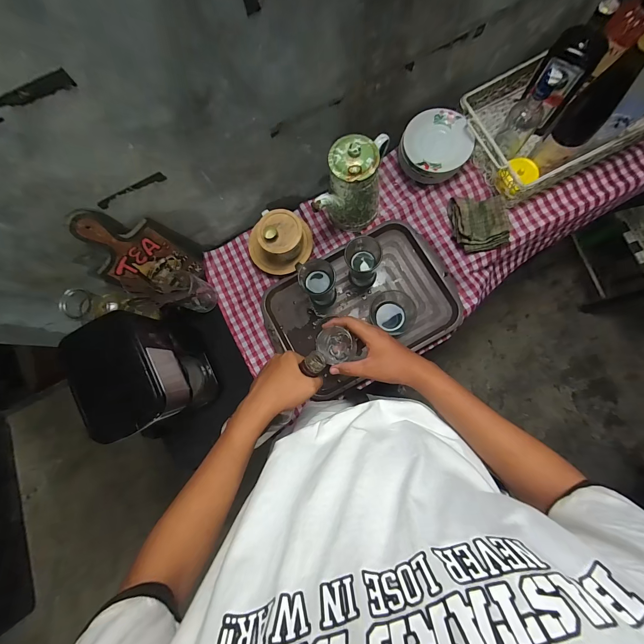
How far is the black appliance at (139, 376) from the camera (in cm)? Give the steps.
Opposite edges: (73, 396), (200, 344)
True span ≈ 28.0 cm
Apparent span = √((200 - 73)² + (396 - 344)²) = 137 px
Focal length ≈ 300 px
Depth = focal length × true span / apparent span = 300 × 28.0 / 137 = 61.3 cm
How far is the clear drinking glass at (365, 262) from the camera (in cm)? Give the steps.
Opposite edges: (363, 235), (363, 289)
True span ≈ 12.2 cm
Apparent span = 289 - 235 = 54 px
Depth = focal length × true span / apparent span = 300 × 12.2 / 54 = 67.8 cm
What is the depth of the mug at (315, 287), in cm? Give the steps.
Opposite edges: (318, 258), (318, 310)
True span ≈ 11.9 cm
Apparent span = 310 - 258 = 52 px
Depth = focal length × true span / apparent span = 300 × 11.9 / 52 = 68.7 cm
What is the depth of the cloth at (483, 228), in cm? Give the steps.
Opposite edges: (451, 224), (510, 224)
True span ≈ 13.6 cm
Apparent span = 510 - 451 = 59 px
Depth = focal length × true span / apparent span = 300 × 13.6 / 59 = 69.2 cm
